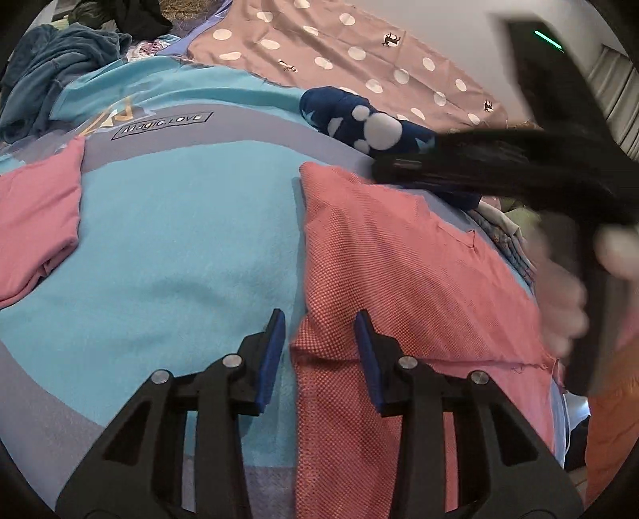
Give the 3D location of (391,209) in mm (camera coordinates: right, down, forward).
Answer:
(70, -43, 230)

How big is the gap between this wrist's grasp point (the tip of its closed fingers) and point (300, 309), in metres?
0.01

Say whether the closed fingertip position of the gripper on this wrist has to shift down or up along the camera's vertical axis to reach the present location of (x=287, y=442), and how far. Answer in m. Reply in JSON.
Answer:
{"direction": "down", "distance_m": 0.048}

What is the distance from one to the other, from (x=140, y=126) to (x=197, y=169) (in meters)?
0.20

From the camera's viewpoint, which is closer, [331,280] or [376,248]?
[331,280]

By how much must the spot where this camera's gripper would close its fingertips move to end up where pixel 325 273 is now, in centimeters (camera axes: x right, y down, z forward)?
(0.4, -2.3, 1.1)

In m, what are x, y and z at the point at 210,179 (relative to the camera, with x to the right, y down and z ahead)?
(-0.087, -0.059, 0.177)

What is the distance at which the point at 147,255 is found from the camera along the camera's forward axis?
0.12m

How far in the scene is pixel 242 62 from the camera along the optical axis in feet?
1.71

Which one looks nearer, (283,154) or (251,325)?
(251,325)

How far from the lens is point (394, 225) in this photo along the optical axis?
21.2cm

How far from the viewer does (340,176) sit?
21.9 centimetres

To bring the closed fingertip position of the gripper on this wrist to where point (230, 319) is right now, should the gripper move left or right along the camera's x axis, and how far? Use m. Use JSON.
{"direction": "left", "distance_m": 0.044}

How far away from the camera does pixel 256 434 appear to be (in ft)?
0.27

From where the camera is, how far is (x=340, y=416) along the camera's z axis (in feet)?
0.32

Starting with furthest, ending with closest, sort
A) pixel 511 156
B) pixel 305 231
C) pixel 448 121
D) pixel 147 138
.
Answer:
pixel 448 121 → pixel 147 138 → pixel 305 231 → pixel 511 156

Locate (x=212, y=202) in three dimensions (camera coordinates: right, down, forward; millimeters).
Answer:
(-75, -36, 159)

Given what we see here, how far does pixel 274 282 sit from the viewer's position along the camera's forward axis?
0.14 meters

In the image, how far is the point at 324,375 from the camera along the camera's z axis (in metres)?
0.11

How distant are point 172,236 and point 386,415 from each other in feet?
0.48

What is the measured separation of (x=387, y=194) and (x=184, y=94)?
40.2cm

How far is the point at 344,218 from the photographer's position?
18.0 cm

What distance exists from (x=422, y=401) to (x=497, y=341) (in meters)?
0.21

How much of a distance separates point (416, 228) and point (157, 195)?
0.24 meters

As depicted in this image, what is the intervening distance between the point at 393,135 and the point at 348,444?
38.2 centimetres

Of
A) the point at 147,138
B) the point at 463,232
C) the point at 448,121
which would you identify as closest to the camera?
the point at 147,138

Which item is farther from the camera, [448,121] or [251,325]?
[448,121]
